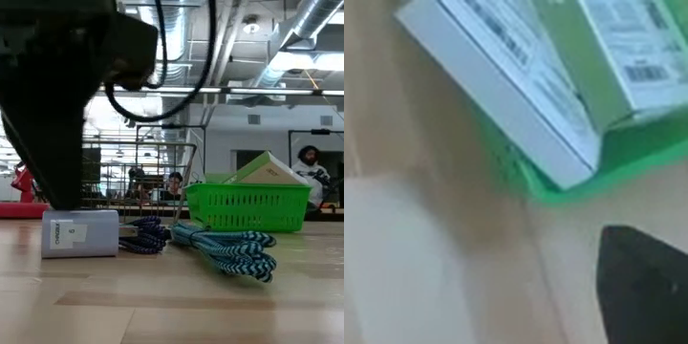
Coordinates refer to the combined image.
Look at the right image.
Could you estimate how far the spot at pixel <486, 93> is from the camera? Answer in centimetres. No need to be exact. 24 cm.
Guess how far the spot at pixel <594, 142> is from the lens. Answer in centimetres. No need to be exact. 26 cm.
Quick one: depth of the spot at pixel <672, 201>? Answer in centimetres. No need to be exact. 34 cm.
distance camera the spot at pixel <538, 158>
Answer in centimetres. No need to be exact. 25 cm.
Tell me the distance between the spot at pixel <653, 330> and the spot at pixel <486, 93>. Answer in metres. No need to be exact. 0.16 m.
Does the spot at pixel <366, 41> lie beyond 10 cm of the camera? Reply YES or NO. YES.
